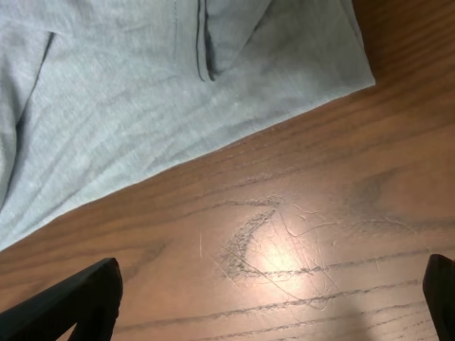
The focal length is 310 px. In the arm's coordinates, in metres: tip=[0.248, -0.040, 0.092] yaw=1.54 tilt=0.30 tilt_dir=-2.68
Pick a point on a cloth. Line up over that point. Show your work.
Cloth: at (122, 84)
Going straight down, the gripper lands at: (294, 197)
Offset right in the image ≈ -0.113 m
Offset up in the image ≈ 0.071 m
Image right, in the arm's axes = (cos(yaw), sin(yaw)) = (cos(1.54), sin(1.54)) = (0.031, 1.000)
Image up, in the arm's axes = (-sin(yaw), cos(yaw)) = (-1.000, 0.031)
Move = offset right × image right + offset up × image up = -0.113 × (0.031, 1.000) + 0.071 × (-1.000, 0.031) = (-0.075, -0.111) m
Target = tip + move = (0.248, -0.040) + (-0.075, -0.111) = (0.173, -0.151) m
Length of the move = √((-0.075)² + (-0.111)²) = 0.134 m
Already lined up (within 0.02 m)? 0.134 ≥ 0.02, so no
